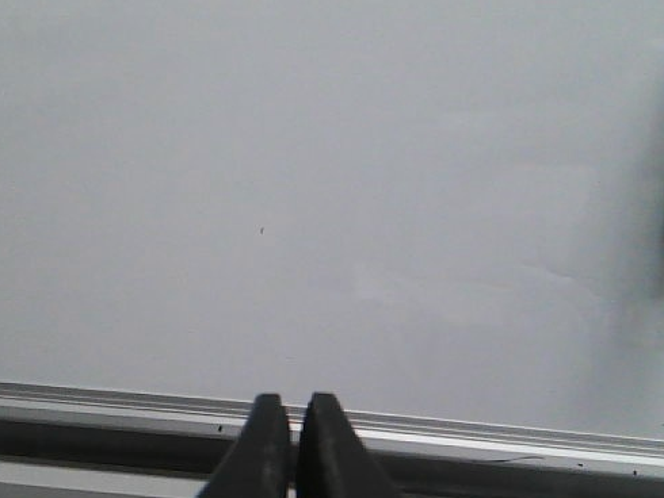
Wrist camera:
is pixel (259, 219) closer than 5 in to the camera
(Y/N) N
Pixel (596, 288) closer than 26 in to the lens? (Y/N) Y
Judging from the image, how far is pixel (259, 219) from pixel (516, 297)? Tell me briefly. The segment joining pixel (259, 219) and pixel (516, 297) has a length of 4.4 in.
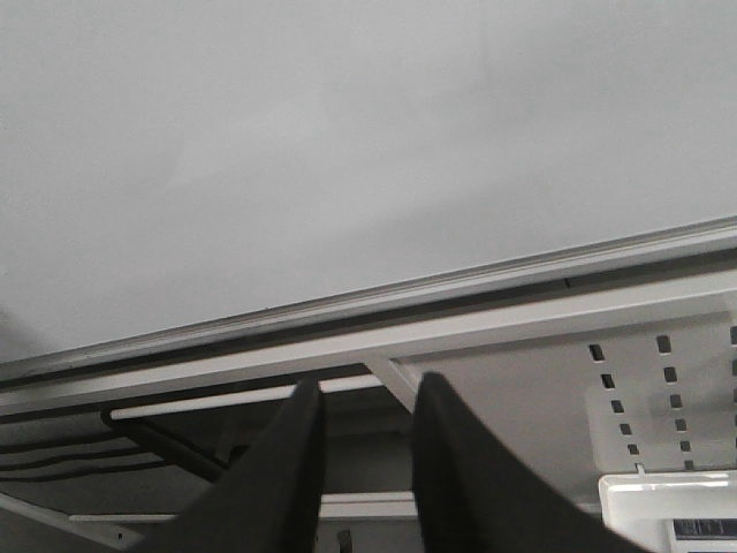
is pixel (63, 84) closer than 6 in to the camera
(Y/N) N
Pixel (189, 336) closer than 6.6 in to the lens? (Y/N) N
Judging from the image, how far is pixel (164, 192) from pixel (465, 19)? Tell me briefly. The segment joining pixel (164, 192) and pixel (465, 19) has a length of 6.8 in.
